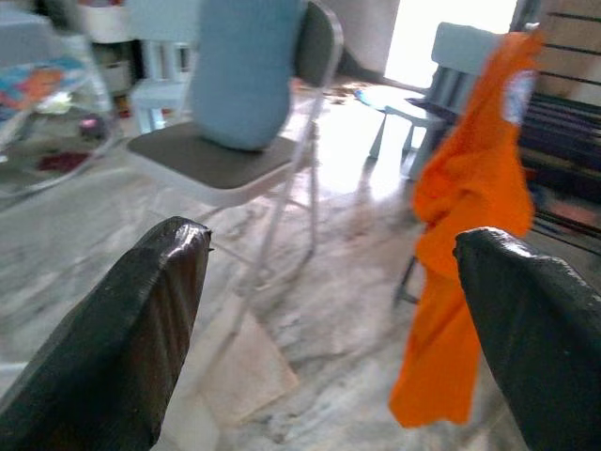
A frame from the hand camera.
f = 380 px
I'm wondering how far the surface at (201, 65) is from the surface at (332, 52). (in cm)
32.5 cm
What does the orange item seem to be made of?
It seems to be made of fabric.
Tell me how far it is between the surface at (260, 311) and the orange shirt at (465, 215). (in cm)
72.9 cm
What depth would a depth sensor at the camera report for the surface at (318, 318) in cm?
106.8 cm
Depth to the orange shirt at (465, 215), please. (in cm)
45.6 cm
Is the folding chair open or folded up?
Open
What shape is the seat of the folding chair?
Flat with rounded corners
